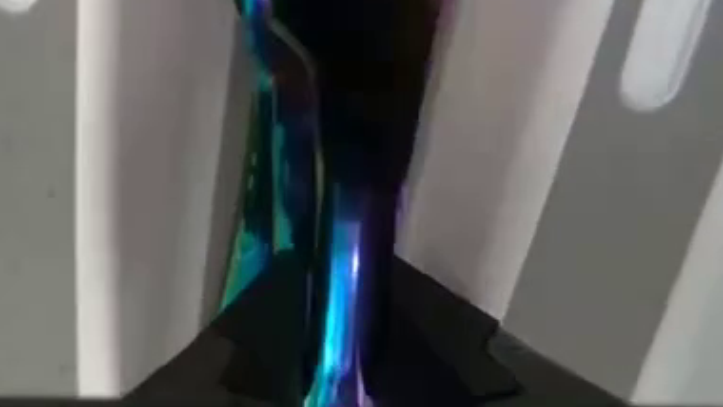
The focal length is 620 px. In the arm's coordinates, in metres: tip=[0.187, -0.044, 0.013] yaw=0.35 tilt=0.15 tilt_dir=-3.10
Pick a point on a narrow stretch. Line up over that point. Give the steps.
Narrow stretch: at (333, 284)
Where the gripper would land: (336, 266)
Offset right in the image ≈ -0.001 m
Offset up in the image ≈ 0.004 m
Image right, in the arm's axes = (cos(yaw), sin(yaw)) = (cos(0.35), sin(0.35)) = (0.939, 0.343)
Image up, in the arm's axes = (-sin(yaw), cos(yaw)) = (-0.343, 0.939)
Move = offset right * image right + offset up * image up = -0.001 * (0.939, 0.343) + 0.004 * (-0.343, 0.939) = (-0.002, 0.003) m
Target = tip + move = (0.187, -0.044) + (-0.002, 0.003) = (0.185, -0.041) m
Length of the move = sqrt((-0.002)^2 + 0.003^2) = 0.004 m
Lined up before moving (within 0.02 m)? 0.004 < 0.02, so yes
